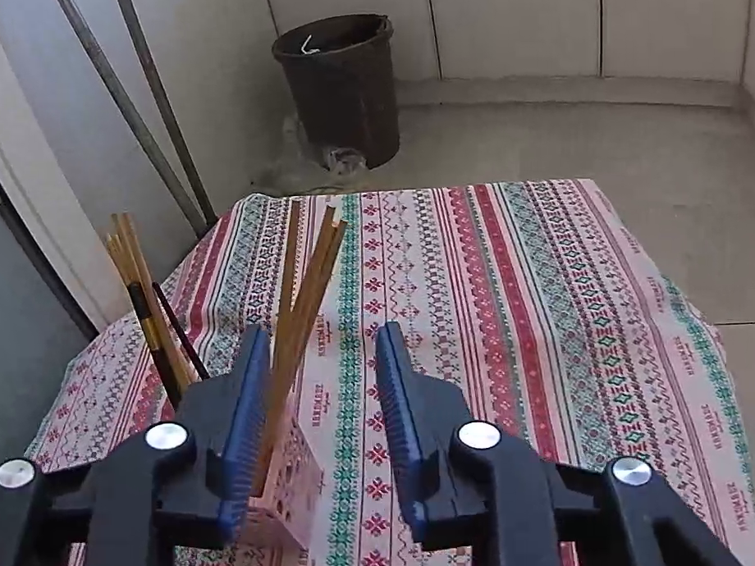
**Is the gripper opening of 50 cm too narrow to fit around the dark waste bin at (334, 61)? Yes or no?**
no

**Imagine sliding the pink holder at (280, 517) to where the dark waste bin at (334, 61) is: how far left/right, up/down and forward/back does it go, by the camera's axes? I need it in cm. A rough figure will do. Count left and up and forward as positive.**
[-5, 47, 68]

